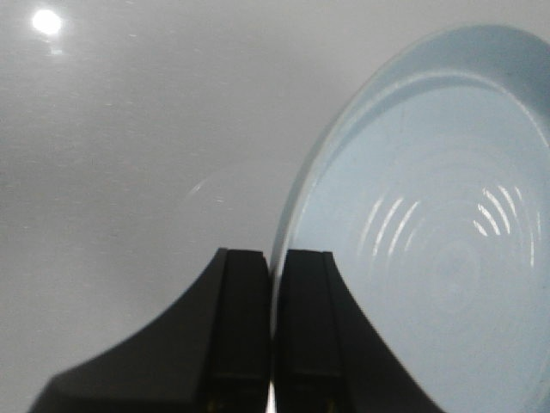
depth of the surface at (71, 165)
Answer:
about 219 mm
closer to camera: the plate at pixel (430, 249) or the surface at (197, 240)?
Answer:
the plate at pixel (430, 249)
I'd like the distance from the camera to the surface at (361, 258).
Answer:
about 142 mm
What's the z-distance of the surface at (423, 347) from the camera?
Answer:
about 157 mm
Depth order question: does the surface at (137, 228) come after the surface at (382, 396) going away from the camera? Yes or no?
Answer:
yes
